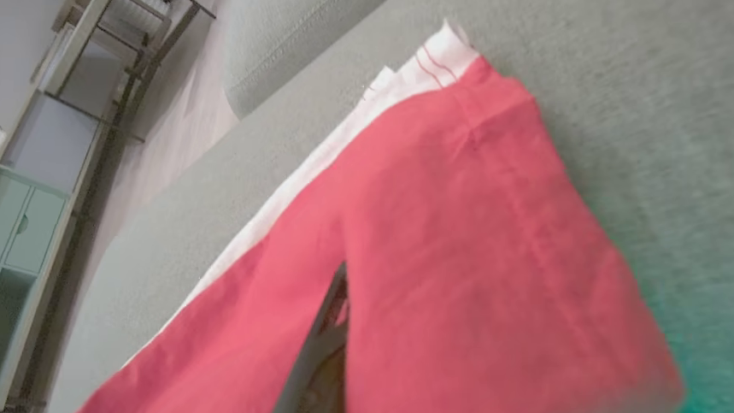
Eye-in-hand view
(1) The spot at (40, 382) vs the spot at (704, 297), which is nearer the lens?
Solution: The spot at (704, 297)
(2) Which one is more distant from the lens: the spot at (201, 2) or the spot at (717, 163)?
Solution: The spot at (201, 2)
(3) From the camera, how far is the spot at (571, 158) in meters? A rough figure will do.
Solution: 0.12 m
